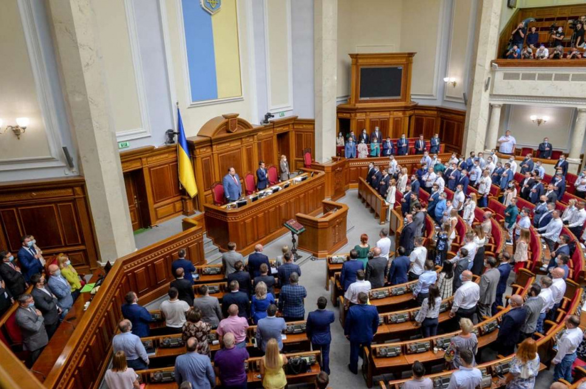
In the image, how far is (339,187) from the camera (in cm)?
1391

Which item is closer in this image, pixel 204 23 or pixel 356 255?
pixel 356 255

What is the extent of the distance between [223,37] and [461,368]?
10.8m

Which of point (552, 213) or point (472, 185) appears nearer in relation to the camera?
point (552, 213)

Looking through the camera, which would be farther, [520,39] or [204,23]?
[520,39]

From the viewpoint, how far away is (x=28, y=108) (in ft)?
24.1

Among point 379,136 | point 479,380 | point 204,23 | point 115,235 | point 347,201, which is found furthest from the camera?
point 379,136

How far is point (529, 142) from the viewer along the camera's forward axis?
16641 millimetres

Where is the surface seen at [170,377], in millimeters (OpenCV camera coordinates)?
(-1573, 2355, 5125)

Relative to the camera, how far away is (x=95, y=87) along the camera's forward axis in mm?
7355

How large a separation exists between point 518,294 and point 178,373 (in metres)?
5.79

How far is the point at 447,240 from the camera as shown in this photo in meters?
8.10

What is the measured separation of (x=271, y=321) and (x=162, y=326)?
7.65 feet

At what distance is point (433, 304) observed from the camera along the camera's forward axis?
18.5 ft

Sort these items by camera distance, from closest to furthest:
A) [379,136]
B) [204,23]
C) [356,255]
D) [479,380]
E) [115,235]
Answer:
[479,380] → [356,255] → [115,235] → [204,23] → [379,136]

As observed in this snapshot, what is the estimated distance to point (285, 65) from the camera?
14.1m

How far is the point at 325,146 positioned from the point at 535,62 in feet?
25.7

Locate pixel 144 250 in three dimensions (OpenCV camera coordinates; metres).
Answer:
(-2.95, 1.11, 7.93)

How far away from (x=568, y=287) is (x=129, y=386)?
7.20 m

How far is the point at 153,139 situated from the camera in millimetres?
10453

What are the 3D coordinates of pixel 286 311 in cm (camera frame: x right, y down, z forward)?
(-10, 180, 615)

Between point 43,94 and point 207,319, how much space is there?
5.21 metres

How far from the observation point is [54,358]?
5.14 m
